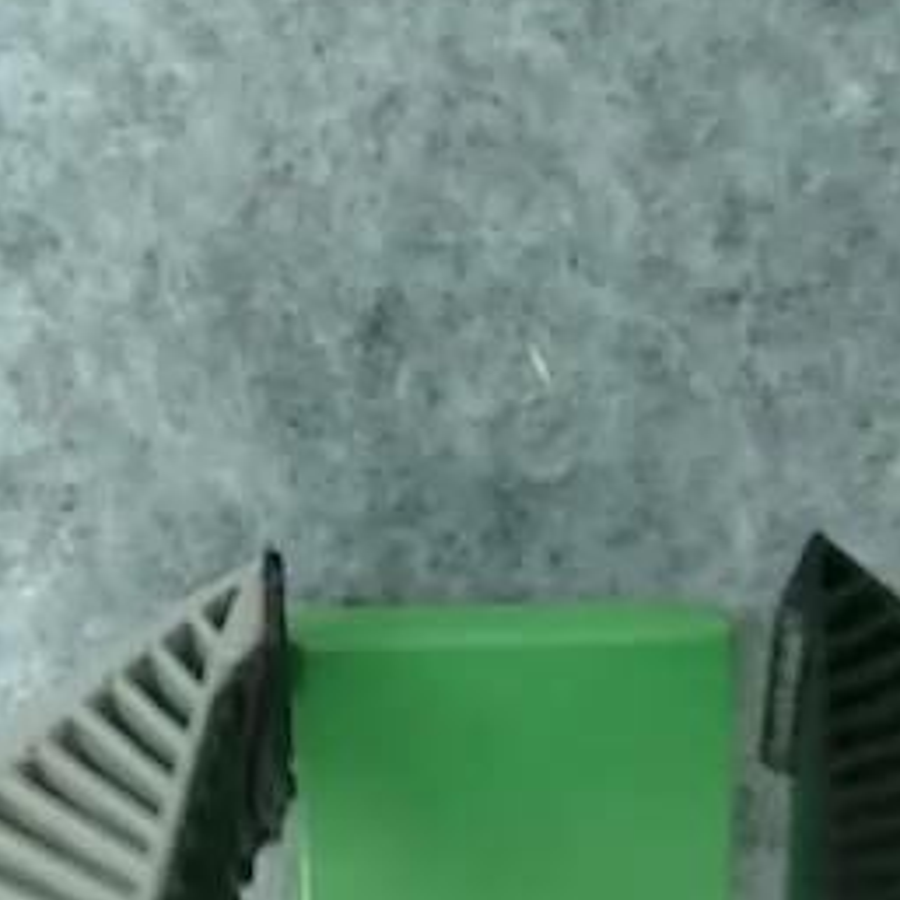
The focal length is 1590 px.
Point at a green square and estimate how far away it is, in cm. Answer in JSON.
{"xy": [509, 765], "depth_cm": 12.5}
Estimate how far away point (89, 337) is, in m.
0.129
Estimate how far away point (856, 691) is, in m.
0.117
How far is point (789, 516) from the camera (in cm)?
13.8
